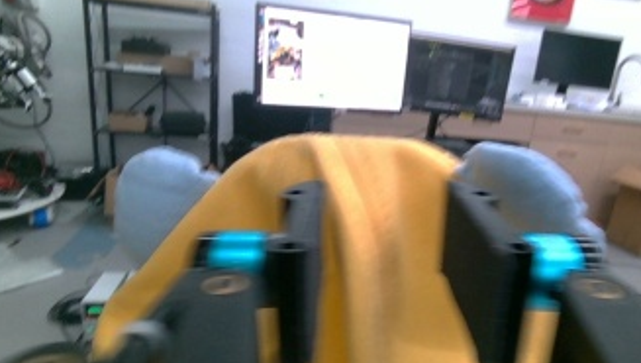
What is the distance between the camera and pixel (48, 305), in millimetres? 1641 millimetres.
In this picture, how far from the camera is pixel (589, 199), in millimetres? 2791 millimetres.
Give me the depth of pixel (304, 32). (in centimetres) 160.8 centimetres.
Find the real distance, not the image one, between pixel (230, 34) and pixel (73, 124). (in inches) 46.8 inches.
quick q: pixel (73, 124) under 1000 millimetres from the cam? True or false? False.
